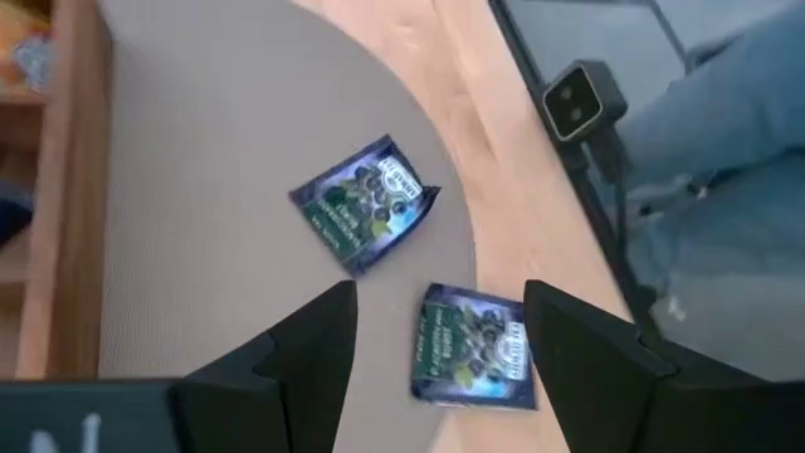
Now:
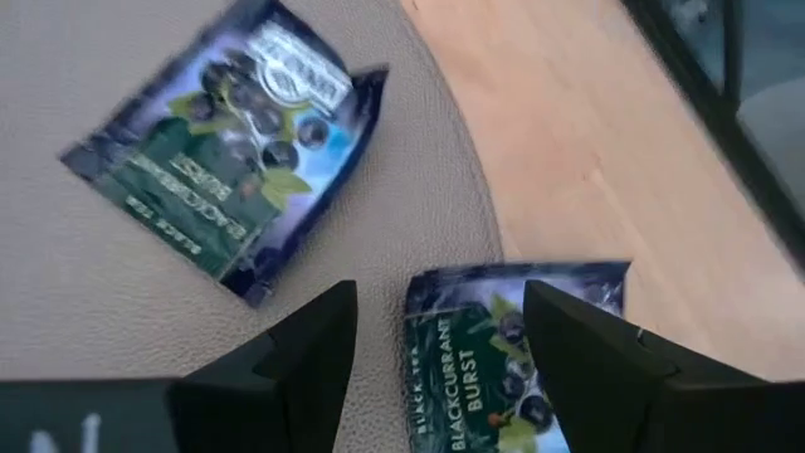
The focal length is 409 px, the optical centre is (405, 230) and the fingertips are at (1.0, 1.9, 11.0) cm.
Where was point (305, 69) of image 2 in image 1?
[401, 179]
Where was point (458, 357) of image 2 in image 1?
[442, 330]
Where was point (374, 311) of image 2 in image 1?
[408, 295]
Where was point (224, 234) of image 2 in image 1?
[350, 243]
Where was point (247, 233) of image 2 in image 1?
[360, 244]
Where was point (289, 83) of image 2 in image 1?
[394, 184]
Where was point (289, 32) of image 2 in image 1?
[399, 163]
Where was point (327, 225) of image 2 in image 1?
[396, 251]
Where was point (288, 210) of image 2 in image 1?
[381, 239]
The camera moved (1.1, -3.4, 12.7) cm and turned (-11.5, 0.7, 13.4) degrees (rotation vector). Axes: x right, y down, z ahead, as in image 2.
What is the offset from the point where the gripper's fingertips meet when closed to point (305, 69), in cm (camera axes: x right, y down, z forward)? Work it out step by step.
In image 1: (401, 179)
Lens distortion: small
With the camera's turn undone = (401, 179) rotated by (11.5, -0.7, -13.4) degrees = (374, 96)
Parallax in x = 374 − 305 = 69 px
Pixels from centre = 374 − 405 = -31 px
Depth = (focal length × move right − pixels from centre × move ahead) ÷ parallax = (409 × 1.1 − (-31) × 12.7) ÷ 69 = (449.9 − (-393.7)) ÷ 69 = 843.6 ÷ 69 = 12.2 cm
Right of the camera = (x − centre x) × depth ÷ focal length = (305 − 405) × 12.2 ÷ 409 = -3.0 cm
Down from the camera = (y − centre y) × depth ÷ focal length = (69 − 230) × 12.2 ÷ 409 = -4.8 cm
Offset = (right, down, depth) − fingertips = (-3.0, -4.8, 12.2) − (1.0, 1.9, 11.0) = (-4.0, -6.7, 1.2) cm
Is that point where the fingertips would close? no
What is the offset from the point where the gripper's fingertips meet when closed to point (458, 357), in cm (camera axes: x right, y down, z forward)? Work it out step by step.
In image 1: (442, 330)
Lens distortion: small
With the camera's turn undone = (442, 330) rotated by (11.5, -0.7, -13.4) degrees = (448, 236)
Parallax in y = 236 − 357 = -121 px
Pixels from centre = 236 − 230 = 6 px
Depth = (focal length × move down − pixels from centre × move ahead) ÷ parallax = (409 × (-3.4) − 6 × 12.7) ÷ (-121) = (-1390.6 − 76.2) ÷ (-121) = -1466.8 ÷ (-121) = 12.1 cm
Right of the camera = (x − centre x) × depth ÷ focal length = (458 − 405) × 12.1 ÷ 409 = 1.6 cm
Down from the camera = (y − centre y) × depth ÷ focal length = (357 − 230) × 12.1 ÷ 409 = 3.8 cm
Offset = (right, down, depth) − fingertips = (1.6, 3.8, 12.1) − (1.0, 1.9, 11.0) = (0.6, 1.9, 1.1) cm
Is that point where the fingertips would close? no
